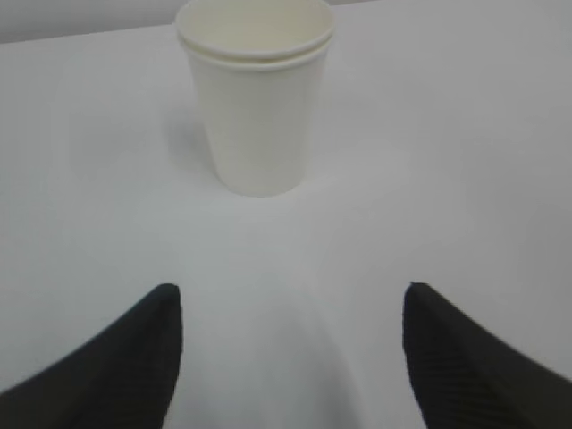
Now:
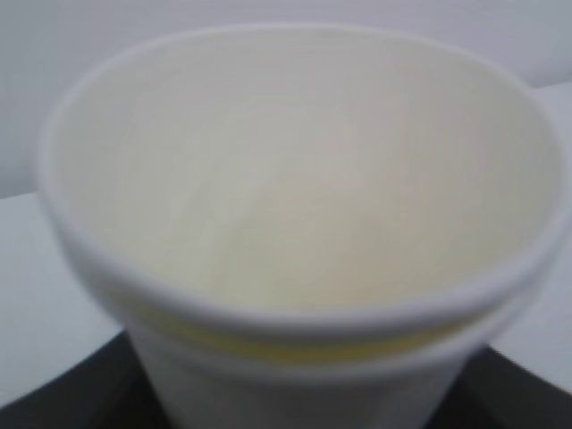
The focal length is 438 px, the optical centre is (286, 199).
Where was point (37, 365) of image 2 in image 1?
[135, 117]
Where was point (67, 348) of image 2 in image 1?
[150, 112]
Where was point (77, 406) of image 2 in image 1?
on the gripper
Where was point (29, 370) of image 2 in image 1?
[131, 119]
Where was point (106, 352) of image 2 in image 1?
on the gripper
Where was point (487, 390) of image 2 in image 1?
on the gripper
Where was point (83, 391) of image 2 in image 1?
on the gripper
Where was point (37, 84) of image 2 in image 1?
out of view
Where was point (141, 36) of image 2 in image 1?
out of view
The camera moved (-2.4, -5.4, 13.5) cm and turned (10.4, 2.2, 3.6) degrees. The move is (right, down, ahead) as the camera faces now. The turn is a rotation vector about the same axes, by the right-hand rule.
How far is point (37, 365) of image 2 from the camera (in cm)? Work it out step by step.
Match in image 1: (135, 117)
Lens distortion: small
Without the rotation = (135, 117) rotated by (-10.4, -2.2, -3.6) degrees = (116, 207)
Disparity in y = 207 - 365 = -158 px
Pixels from centre = 207 - 199 = 8 px
Depth = (focal length * move down - pixels from centre * move ahead) / disparity = (438 * (-5.4) - 8 * 13.5) / (-158) = (-2365.2 - 108) / (-158) = -2473.2 / (-158) = 15.7 cm
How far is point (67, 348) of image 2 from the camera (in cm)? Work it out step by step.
Match in image 1: (150, 112)
Lens distortion: small
Without the rotation = (150, 112) rotated by (-10.4, -2.2, -3.6) degrees = (131, 201)
Disparity in y = 201 - 348 = -147 px
Pixels from centre = 201 - 199 = 2 px
Depth = (focal length * move down - pixels from centre * move ahead) / disparity = (438 * (-5.4) - 2 * 13.5) / (-147) = (-2365.2 - 27) / (-147) = -2392.2 / (-147) = 16.3 cm
